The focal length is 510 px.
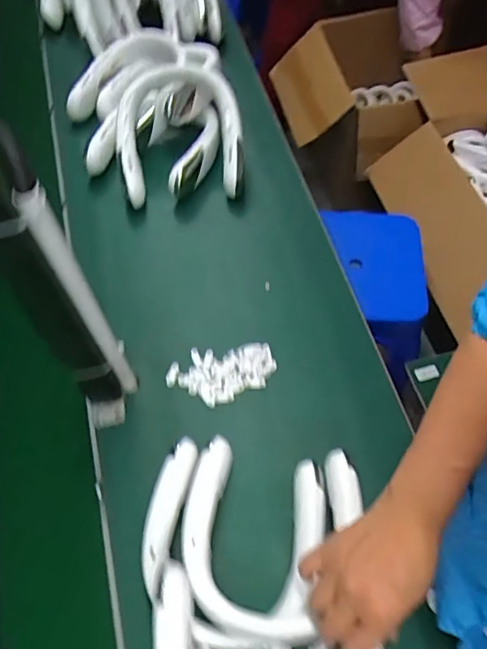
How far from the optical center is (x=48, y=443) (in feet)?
2.142

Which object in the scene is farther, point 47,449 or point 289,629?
point 47,449

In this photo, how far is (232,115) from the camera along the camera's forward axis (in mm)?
805

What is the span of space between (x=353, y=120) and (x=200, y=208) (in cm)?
95.8

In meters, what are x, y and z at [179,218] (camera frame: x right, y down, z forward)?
(-0.106, -0.173, 0.850)

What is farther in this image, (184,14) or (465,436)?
(184,14)

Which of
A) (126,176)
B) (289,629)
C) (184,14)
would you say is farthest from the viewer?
(184,14)

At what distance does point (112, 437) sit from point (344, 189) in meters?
1.436

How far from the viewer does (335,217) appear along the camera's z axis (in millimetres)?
1190

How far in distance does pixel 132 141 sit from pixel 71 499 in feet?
1.801

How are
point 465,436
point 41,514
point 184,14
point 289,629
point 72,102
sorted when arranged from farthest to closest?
point 184,14
point 72,102
point 41,514
point 289,629
point 465,436

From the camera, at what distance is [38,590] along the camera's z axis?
1.903ft

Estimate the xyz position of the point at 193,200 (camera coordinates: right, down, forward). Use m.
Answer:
(-0.083, -0.203, 0.857)

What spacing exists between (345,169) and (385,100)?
1.390 ft

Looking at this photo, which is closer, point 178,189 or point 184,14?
point 178,189

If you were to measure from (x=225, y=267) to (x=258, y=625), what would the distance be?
50.3 cm

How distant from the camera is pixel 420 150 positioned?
1.457 meters

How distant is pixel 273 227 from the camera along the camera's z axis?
0.833m

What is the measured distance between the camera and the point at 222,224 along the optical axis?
2.769 feet

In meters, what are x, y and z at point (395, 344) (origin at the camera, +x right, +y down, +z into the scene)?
(0.337, 0.045, 1.157)

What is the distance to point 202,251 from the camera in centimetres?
83.1

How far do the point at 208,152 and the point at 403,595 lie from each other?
68.3 centimetres

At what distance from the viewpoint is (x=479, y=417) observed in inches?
16.24
